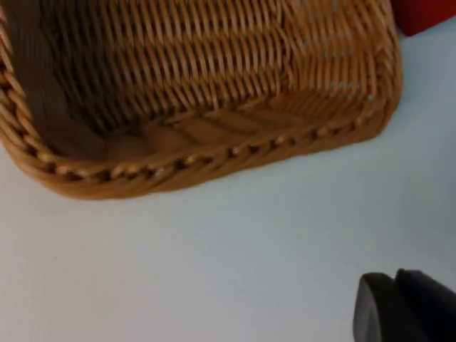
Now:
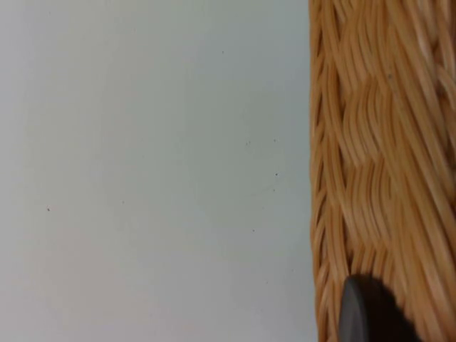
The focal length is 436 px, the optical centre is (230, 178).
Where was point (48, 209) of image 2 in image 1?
out of view
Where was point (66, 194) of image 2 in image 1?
out of view
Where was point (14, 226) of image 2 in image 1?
out of view
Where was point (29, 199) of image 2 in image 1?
out of view
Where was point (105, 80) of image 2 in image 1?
out of view
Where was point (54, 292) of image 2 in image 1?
out of view
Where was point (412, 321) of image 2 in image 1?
on the gripper
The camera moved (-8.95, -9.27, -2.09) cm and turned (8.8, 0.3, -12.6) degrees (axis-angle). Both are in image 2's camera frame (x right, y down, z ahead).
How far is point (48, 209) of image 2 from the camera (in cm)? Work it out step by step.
Match in image 1: out of view, so can't triangulate
Depth by eye ≈ 22.3 cm
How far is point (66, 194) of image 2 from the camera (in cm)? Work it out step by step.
Match in image 1: out of view, so can't triangulate
Depth by eye ≈ 22.8 cm
